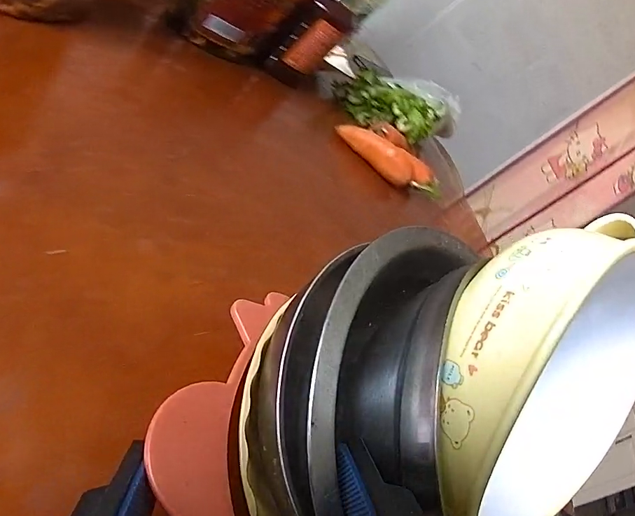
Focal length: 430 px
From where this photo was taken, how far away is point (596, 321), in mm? Depth: 146 mm.
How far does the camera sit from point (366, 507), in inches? 3.2 in, roughly.
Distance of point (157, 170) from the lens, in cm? Looks like 20.6 cm.
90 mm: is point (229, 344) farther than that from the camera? yes
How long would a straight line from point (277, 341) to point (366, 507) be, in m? roughly 0.054 m
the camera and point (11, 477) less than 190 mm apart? yes
